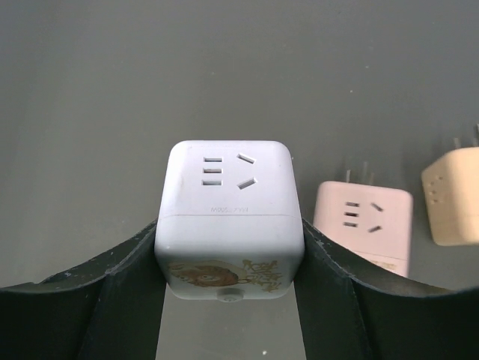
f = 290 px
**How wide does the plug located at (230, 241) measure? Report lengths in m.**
Approximately 0.054 meters.

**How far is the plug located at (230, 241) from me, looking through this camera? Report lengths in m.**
Approximately 0.103 meters.

